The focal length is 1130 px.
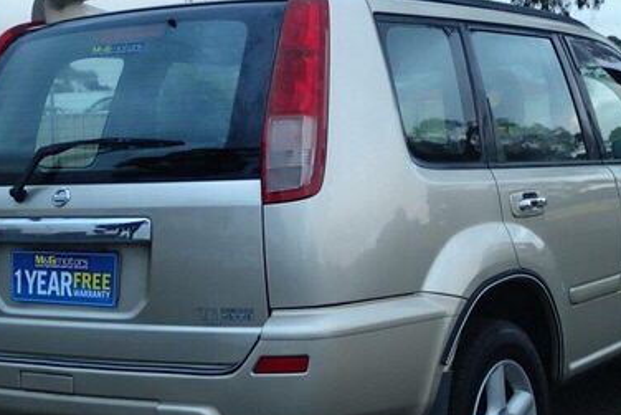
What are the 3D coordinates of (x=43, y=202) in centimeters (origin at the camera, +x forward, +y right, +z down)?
(347, -81, -1)

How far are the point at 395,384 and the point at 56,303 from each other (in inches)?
41.0

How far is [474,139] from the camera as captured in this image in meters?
3.80

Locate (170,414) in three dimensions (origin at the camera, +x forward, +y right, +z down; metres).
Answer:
(3.14, -0.39, 0.57)

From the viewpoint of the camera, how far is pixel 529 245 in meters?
3.83

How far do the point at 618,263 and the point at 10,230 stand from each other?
7.78ft

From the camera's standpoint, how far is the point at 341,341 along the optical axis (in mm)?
3070

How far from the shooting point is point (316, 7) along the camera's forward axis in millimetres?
3322

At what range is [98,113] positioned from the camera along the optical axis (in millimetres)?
3603

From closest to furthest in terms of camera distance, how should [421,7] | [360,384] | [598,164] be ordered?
[360,384]
[421,7]
[598,164]

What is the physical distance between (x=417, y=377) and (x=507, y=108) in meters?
1.24

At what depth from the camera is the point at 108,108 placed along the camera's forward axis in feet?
11.6

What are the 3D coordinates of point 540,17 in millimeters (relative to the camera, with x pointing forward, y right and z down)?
(4540, 933, -770)

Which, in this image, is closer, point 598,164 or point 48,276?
point 48,276

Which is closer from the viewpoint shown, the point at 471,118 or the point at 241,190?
the point at 241,190

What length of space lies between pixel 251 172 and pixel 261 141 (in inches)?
3.6

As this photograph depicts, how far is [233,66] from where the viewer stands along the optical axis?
3331 mm

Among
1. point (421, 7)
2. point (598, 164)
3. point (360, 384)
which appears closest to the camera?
point (360, 384)

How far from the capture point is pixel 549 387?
4.05 metres

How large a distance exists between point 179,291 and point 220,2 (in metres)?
0.95

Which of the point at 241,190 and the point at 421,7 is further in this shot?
the point at 421,7

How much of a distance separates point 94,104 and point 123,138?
0.25m

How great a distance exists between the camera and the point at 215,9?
3517 mm
